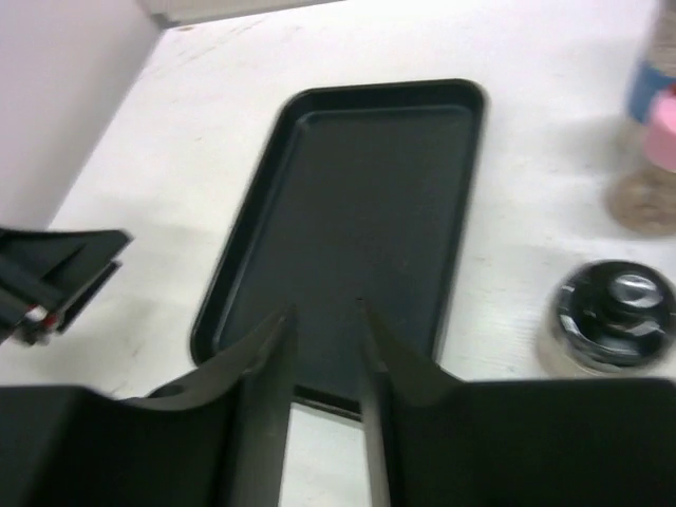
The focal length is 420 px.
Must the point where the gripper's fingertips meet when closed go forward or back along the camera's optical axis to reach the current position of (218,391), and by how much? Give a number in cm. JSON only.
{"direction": "back", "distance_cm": 7.8}

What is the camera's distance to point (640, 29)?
397mm

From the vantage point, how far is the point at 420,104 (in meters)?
0.449

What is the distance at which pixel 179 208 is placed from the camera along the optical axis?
1.720ft

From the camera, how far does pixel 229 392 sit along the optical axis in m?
0.070

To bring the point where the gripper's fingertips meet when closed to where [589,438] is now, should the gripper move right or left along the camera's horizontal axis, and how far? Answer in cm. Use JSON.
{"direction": "right", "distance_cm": 2.4}

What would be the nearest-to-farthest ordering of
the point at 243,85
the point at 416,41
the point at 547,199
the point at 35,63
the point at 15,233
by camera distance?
the point at 15,233
the point at 547,199
the point at 416,41
the point at 243,85
the point at 35,63

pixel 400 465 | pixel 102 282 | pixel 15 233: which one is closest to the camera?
pixel 400 465

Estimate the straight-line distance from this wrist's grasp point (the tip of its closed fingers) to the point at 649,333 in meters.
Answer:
0.165

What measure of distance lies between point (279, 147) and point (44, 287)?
0.285 metres

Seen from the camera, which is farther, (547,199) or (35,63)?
(35,63)

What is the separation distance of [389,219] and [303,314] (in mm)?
124

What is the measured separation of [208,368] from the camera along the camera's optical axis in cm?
8.8

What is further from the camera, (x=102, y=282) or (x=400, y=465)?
(x=102, y=282)

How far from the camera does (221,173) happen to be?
1.717 ft

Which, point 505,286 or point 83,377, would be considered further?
point 83,377

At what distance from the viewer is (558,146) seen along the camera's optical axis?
376 millimetres

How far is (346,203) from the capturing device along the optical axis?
43.4 centimetres

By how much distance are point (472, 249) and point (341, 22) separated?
0.391 metres

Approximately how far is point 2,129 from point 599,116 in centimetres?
76.9

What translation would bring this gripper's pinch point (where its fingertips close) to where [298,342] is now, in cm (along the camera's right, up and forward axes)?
(-3.3, -6.0, 23.7)

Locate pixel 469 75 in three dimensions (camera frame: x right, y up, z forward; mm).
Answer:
(141, 197, 447)

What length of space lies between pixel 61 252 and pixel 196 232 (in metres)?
0.191

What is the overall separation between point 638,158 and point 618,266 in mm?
162

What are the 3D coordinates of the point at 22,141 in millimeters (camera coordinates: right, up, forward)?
(-486, 178, 629)

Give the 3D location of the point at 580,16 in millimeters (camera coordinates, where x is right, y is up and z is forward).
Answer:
(251, 251, 428)

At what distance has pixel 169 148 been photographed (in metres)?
0.587
